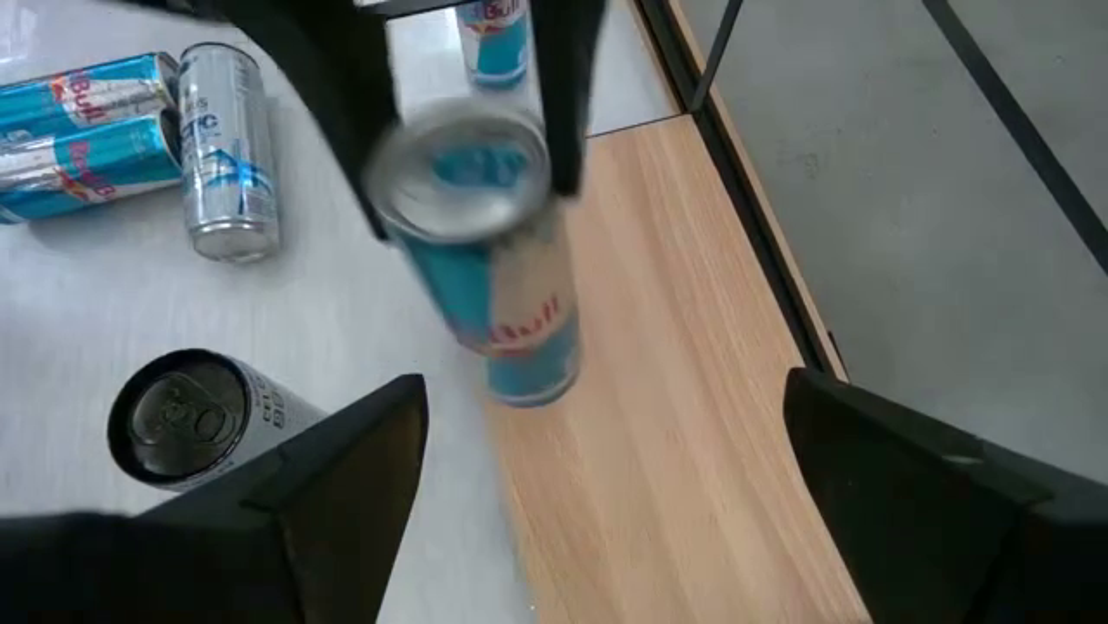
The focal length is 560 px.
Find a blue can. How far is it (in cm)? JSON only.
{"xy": [494, 28], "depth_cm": 40.4}
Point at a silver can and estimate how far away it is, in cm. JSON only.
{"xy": [201, 415], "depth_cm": 22.6}
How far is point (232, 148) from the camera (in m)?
0.385
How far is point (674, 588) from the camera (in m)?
0.302
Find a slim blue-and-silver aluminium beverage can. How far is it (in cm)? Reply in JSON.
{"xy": [66, 172], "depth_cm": 38.1}
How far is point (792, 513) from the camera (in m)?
0.314
